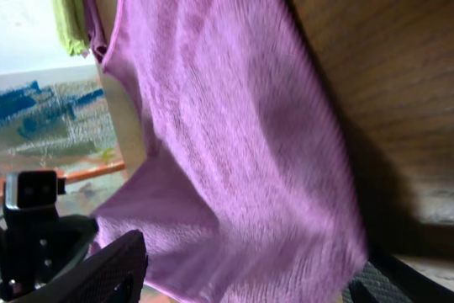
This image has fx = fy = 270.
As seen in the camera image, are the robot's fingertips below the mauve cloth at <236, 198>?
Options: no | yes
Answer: yes
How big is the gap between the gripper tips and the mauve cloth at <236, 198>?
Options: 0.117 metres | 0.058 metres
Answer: 0.058 metres
